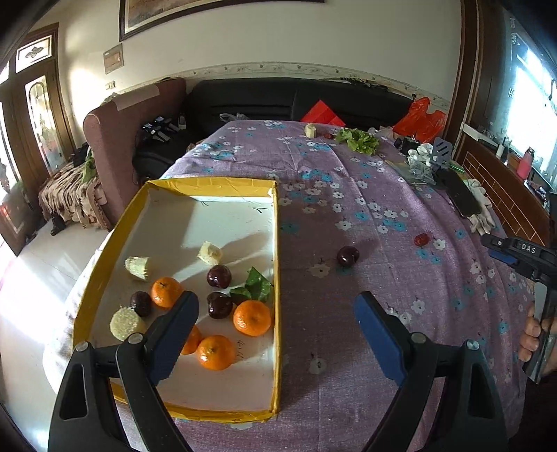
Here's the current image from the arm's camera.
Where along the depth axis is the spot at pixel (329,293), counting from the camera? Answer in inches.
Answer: Roughly 9.7 inches.
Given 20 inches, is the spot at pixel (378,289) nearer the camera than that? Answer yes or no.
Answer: Yes.
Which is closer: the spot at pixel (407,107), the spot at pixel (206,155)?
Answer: The spot at pixel (206,155).
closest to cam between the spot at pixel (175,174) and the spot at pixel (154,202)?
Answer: The spot at pixel (154,202).
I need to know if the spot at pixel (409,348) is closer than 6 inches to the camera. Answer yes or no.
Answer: Yes.
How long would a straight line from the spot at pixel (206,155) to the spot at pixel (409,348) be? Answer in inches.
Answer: Roughly 20.9 inches.
